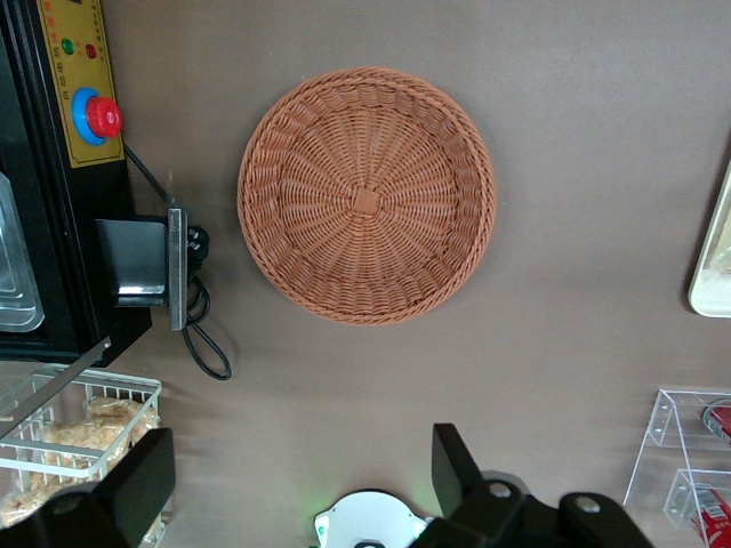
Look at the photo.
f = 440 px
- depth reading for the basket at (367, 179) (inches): 20.9
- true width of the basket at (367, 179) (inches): 11.4
